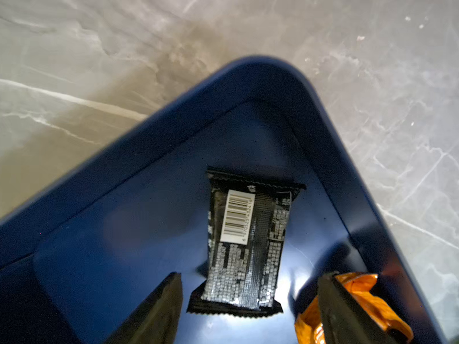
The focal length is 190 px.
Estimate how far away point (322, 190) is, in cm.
12.0
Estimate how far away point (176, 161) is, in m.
0.119
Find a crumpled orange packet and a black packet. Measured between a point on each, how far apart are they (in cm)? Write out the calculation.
Crumpled orange packet: pixel (365, 294), depth ~ 11.3 cm
Black packet: pixel (245, 235), depth ~ 10.7 cm
Offset in the image plane ~ 7.8 cm
Depth offset = 11.3 - 10.7 = 0.6 cm
Distance = sqrt(offset in the image plane**2 + depth offset**2) = sqrt(7.8**2 + 0.6**2) = 7.8 cm
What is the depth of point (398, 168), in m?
0.122
